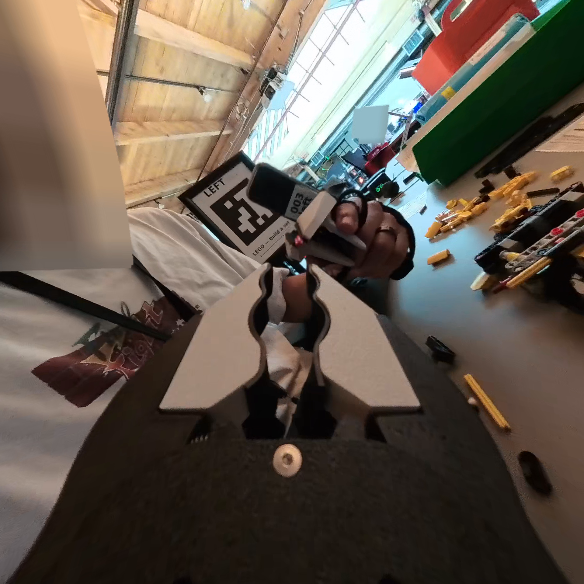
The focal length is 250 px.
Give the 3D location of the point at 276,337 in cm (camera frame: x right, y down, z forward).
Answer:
(-2.7, 7.8, 42.2)

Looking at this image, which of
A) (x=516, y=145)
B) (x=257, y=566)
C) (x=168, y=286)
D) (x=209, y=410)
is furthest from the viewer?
(x=516, y=145)

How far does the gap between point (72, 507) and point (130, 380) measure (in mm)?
29

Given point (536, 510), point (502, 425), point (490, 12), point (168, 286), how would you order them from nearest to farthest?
point (536, 510) < point (502, 425) < point (168, 286) < point (490, 12)

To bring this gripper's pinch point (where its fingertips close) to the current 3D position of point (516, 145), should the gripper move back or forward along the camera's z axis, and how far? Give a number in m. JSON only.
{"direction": "forward", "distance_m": 0.205}

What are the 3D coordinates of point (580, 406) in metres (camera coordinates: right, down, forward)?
(0.137, 0.054, 0.116)

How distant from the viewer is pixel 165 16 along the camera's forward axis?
2688 millimetres

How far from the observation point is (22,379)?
19.5 centimetres

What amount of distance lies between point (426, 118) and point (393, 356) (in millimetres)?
1285

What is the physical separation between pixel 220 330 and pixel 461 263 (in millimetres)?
278

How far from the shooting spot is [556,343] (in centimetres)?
14.3

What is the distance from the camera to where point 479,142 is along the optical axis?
16.63 inches

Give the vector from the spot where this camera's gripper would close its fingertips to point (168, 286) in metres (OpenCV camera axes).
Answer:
(-0.167, 0.007, 0.180)

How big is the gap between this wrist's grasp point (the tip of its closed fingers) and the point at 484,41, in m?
1.46

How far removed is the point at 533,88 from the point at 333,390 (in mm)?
577

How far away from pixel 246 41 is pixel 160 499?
543.2 centimetres

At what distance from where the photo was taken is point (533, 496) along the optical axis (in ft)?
0.35

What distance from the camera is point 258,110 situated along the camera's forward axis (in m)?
4.52

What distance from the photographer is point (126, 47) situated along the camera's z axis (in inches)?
86.82

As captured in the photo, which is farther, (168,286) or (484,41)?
(484,41)

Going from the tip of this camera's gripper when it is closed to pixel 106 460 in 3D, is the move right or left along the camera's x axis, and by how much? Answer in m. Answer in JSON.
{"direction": "left", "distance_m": 0.039}

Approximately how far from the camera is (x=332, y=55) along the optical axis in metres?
4.78

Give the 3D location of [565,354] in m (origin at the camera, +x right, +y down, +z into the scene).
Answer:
(0.151, 0.034, 0.136)

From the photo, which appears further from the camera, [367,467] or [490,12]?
[490,12]

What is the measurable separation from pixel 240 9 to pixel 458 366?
5013 mm

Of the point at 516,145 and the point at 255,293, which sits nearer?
the point at 255,293

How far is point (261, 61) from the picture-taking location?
160.76 inches
